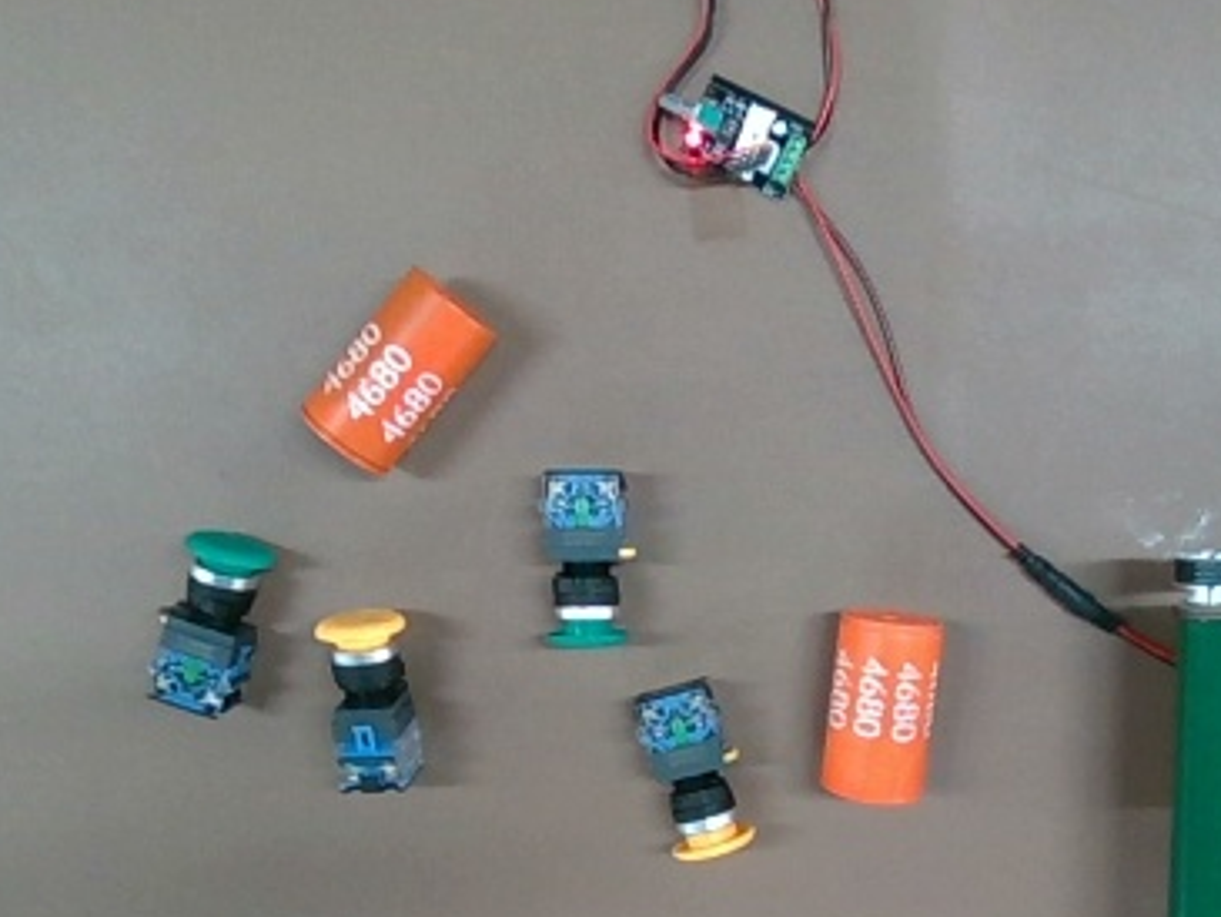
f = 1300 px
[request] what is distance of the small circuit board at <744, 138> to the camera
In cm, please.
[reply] 55.4
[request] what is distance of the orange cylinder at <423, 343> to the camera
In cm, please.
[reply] 53.7
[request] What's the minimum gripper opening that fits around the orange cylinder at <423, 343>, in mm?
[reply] 46
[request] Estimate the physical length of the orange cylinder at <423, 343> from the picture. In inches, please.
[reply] 3.1
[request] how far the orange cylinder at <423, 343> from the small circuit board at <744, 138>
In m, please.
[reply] 0.163
